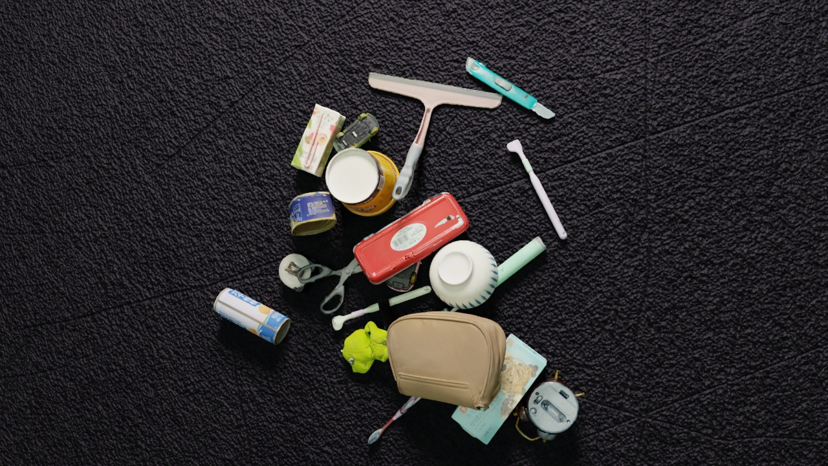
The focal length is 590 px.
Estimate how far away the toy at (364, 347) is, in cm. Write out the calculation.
Edges: (345, 359), (386, 331)
Actual size ≈ 8.8 cm
Apparent size = √((386 − 345)² + (359 − 331)²) = 50 px
Distance = focal length × actual size / apparent size = 590 × 8.8 / 50 = 103.8 cm
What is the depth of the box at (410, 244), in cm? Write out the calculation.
Edges: (361, 269), (461, 207)
Actual size ≈ 20.2 cm
Apparent size = √((461 − 361)² + (269 − 207)²) = 118 px
Distance = focal length × actual size / apparent size = 590 × 20.2 / 118 = 101.0 cm
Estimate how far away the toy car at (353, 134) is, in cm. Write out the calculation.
Edges: (336, 151), (375, 117)
Actual size ≈ 9.4 cm
Apparent size = √((375 − 336)² + (151 − 117)²) = 52 px
Distance = focal length × actual size / apparent size = 590 × 9.4 / 52 = 106.7 cm
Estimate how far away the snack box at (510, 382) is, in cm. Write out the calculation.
Edges: (529, 346), (466, 432)
Actual size ≈ 17.9 cm
Apparent size = √((529 − 466)² + (432 − 346)²) = 107 px
Distance = focal length × actual size / apparent size = 590 × 17.9 / 107 = 98.7 cm
